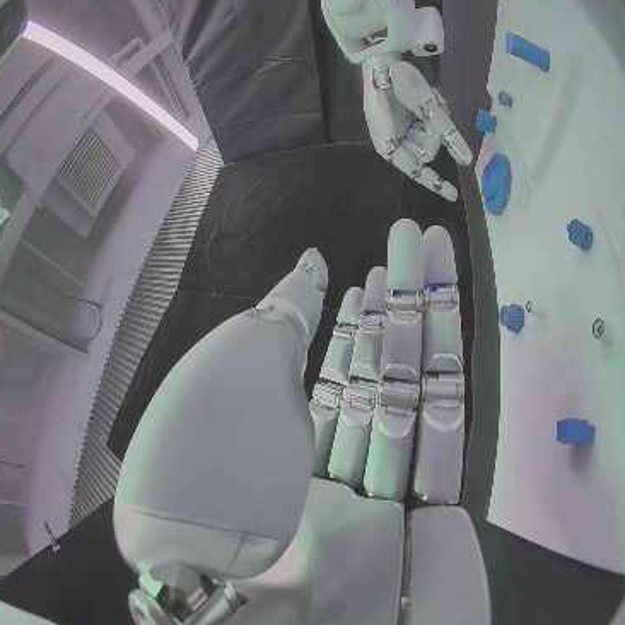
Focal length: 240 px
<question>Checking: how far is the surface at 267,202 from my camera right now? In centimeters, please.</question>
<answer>112.0</answer>
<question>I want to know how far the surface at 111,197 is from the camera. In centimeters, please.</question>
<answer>151.6</answer>
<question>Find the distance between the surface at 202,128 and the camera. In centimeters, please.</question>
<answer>186.1</answer>
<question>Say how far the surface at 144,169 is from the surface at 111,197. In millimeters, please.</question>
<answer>365</answer>
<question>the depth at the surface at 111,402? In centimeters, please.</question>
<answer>105.0</answer>
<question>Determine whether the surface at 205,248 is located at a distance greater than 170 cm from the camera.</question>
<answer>no</answer>
